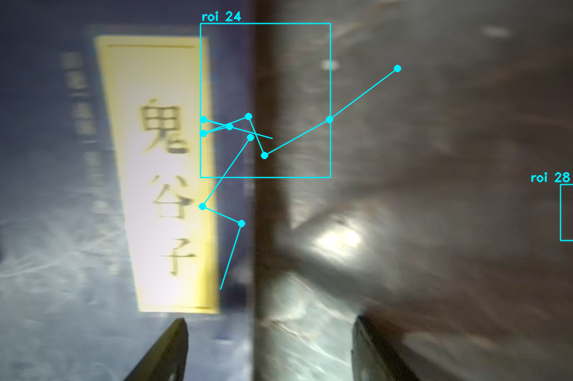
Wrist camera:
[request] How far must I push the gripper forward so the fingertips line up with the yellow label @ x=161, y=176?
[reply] 1.4 cm
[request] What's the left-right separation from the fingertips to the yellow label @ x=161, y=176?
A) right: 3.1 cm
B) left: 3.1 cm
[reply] B)
